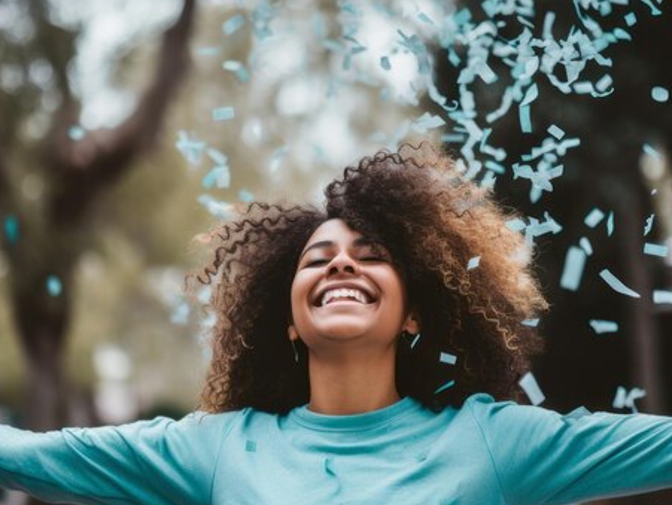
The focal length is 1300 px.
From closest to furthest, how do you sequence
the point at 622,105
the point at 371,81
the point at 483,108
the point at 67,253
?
the point at 371,81, the point at 483,108, the point at 622,105, the point at 67,253

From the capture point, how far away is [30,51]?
45.3ft

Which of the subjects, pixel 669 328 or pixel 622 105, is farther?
pixel 669 328

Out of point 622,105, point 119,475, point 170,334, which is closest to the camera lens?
point 119,475

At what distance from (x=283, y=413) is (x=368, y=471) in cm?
40

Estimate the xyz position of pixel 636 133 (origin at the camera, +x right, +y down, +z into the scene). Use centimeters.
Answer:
(291, -115, 1254)

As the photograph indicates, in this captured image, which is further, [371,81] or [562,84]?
[371,81]

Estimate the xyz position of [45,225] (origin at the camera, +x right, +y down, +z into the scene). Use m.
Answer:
(-3.53, -0.33, 15.84)

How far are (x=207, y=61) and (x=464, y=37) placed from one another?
17.2m

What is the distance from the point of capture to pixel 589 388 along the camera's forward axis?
2122cm

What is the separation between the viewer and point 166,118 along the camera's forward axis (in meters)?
16.7

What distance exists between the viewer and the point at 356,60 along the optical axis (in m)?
4.43

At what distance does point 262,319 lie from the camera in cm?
313

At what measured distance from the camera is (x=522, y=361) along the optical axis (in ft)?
9.88

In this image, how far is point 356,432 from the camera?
257cm

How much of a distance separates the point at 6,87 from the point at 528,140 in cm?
630

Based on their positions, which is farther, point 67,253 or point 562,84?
point 67,253

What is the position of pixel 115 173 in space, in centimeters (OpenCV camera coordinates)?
(-289, -103, 1708)

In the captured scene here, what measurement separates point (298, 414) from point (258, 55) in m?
1.65

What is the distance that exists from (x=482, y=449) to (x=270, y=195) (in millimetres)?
1171

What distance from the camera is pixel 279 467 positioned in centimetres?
250

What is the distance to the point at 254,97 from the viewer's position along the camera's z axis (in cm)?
1820

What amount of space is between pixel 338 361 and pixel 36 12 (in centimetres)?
1160
